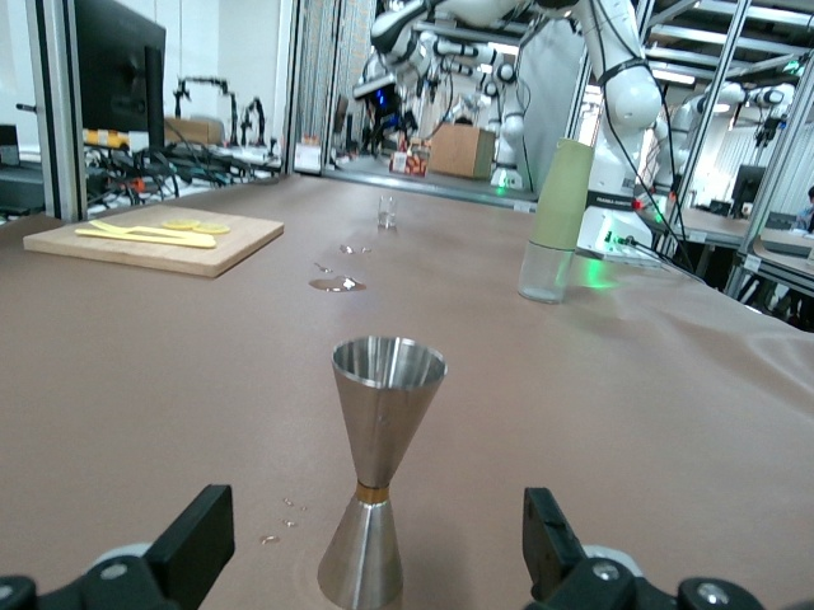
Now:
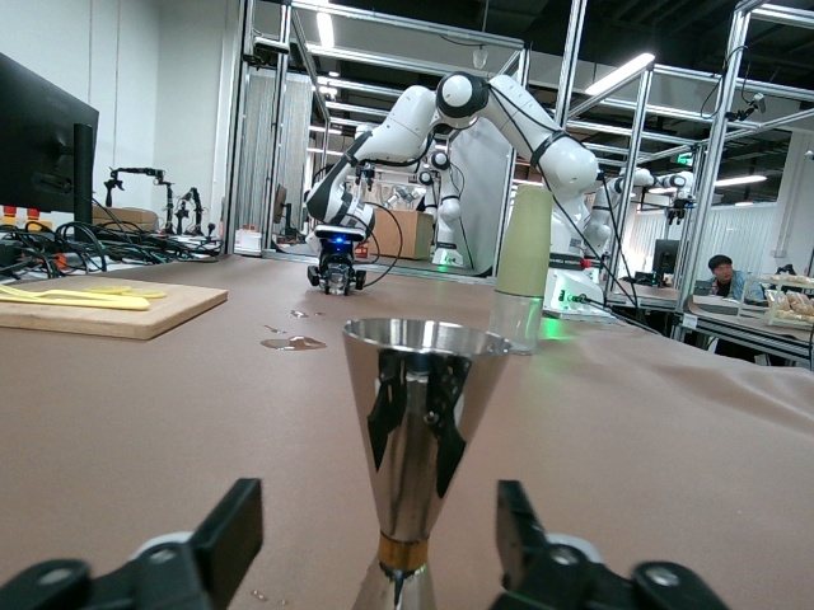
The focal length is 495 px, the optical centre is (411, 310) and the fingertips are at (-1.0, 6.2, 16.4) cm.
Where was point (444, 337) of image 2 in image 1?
[402, 365]
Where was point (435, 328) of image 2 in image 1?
[398, 355]
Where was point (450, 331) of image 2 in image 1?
[408, 357]
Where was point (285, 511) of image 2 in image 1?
[312, 443]
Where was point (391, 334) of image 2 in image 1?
[368, 360]
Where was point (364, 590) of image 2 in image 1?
[346, 513]
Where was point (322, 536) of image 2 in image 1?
[336, 465]
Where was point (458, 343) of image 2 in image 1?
[411, 371]
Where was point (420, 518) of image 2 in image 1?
[383, 474]
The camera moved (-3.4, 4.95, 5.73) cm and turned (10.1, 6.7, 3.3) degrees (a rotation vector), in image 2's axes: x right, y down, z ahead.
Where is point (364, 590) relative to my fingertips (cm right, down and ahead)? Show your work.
Match in image 1: (346, 513)
Lens distortion: small
Corrected for the turn = (346, 513) rotated by (-10.1, -6.7, -3.3) degrees = (292, 636)
Shift in x = 292 - 364 = -72 px
Pixels from centre = 292 - 411 = -119 px
Depth = (focal length * move right - pixels from centre * move ahead) / shift = (495 * (-3.4) - (-119) * 5.73) / (-72) = (-1683 - (-681.87)) / (-72) = -1001.13 / (-72) = 13.9 cm
Right of the camera = (x - centre x) * depth / focal length = (364 - 411) * 13.9 / 495 = -1.3 cm
Down from the camera = (y - centre y) * depth / focal length = (590 - 310) * 13.9 / 495 = 7.9 cm
From the fingertips = (right, down, depth) - fingertips = (-1.3, 7.9, 13.9) - (-1.0, 6.2, 16.4) = (-0.3, 1.7, -2.5) cm
If I closed now, would that point be between the fingertips? maybe
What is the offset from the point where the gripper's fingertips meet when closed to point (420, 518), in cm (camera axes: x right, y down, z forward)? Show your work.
Match in image 1: (383, 474)
Lens distortion: small
Corrected for the turn = (383, 474) rotated by (-10.1, -6.7, -3.3) degrees = (333, 584)
Shift in x = 333 - 420 = -87 px
Pixels from centre = 333 - 411 = -78 px
Depth = (focal length * move right - pixels from centre * move ahead) / shift = (495 * (-3.4) - (-78) * 5.73) / (-87) = (-1683 - (-446.94)) / (-87) = -1236.06 / (-87) = 14.2 cm
Right of the camera = (x - centre x) * depth / focal length = (420 - 411) * 14.2 / 495 = 0.3 cm
Down from the camera = (y - centre y) * depth / focal length = (518 - 310) * 14.2 / 495 = 6.0 cm
From the fingertips = (right, down, depth) - fingertips = (0.3, 6.0, 14.2) - (-1.0, 6.2, 16.4) = (1.3, -0.2, -2.2) cm
If I closed now, would that point be between the fingertips? yes
